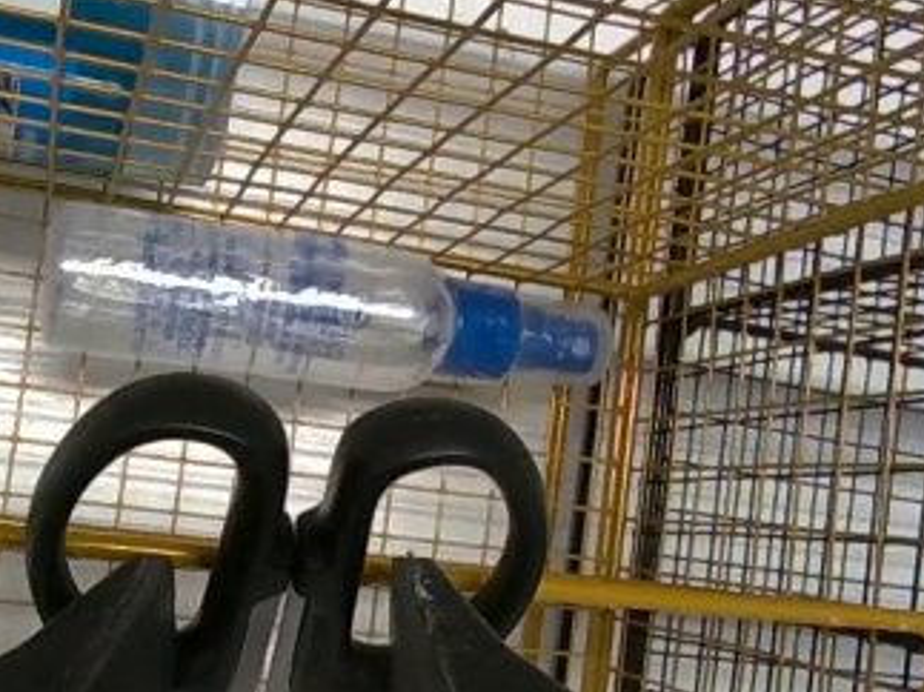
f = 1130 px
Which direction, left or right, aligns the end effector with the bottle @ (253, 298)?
Left, judging by the image.

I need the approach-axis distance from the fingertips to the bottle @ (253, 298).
It's 106 millimeters.

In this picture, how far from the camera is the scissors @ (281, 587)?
It's about 151 millimeters away.

